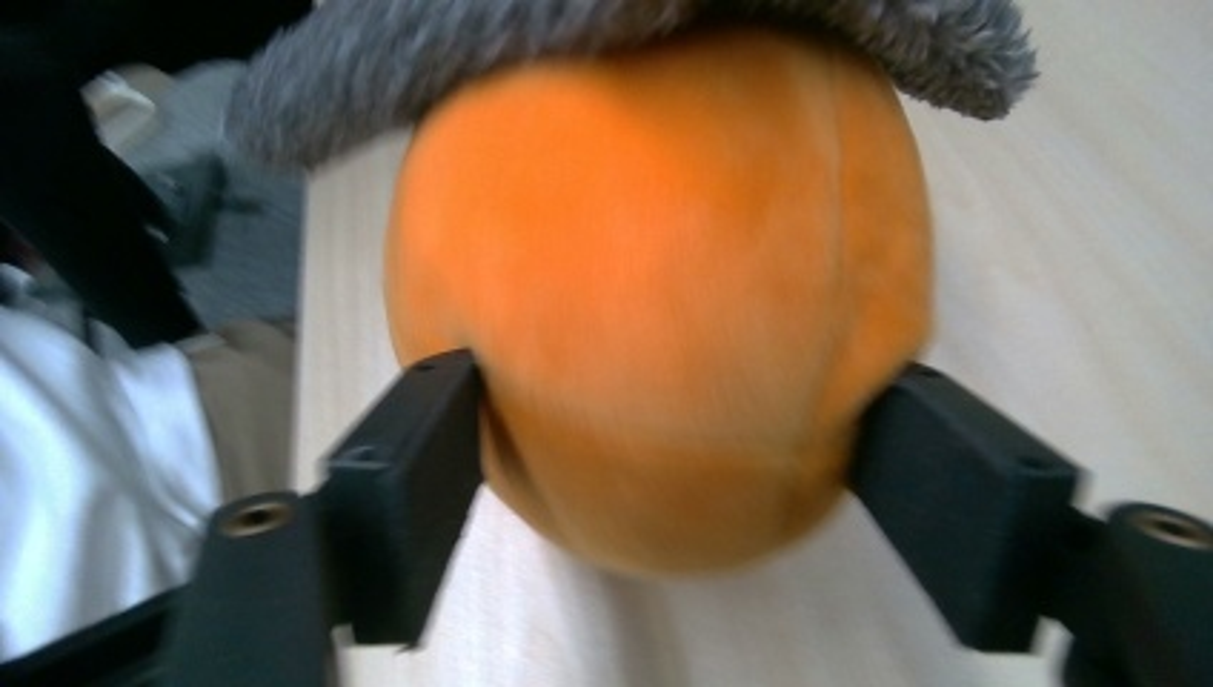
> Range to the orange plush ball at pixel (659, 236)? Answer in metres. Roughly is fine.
I'd say 0.08 metres.
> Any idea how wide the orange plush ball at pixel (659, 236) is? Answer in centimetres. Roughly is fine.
About 8 centimetres, judging by the image.
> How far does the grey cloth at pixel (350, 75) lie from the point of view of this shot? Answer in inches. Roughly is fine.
Maybe 4 inches.
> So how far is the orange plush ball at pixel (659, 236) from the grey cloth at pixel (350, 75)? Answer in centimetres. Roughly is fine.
Straight line: 7 centimetres.
